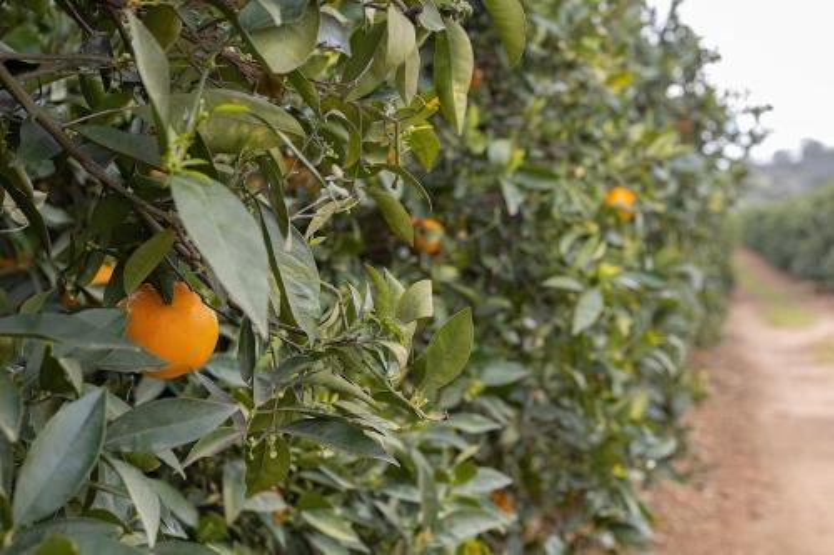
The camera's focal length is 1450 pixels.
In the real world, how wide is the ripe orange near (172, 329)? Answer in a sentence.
The estimated width of the ripe orange near (172, 329) is 7.3 cm.

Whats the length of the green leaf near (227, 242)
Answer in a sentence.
The overall length of the green leaf near (227, 242) works out to 10.3 cm.

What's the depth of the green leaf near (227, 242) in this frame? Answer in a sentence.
The scene depth at the green leaf near (227, 242) is 86.4 cm.

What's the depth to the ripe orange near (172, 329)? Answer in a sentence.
From where the picture was taken, the ripe orange near (172, 329) is about 106.5 cm away.

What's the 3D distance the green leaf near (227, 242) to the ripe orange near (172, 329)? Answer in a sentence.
Between the green leaf near (227, 242) and the ripe orange near (172, 329), the distance is 22.0 cm.

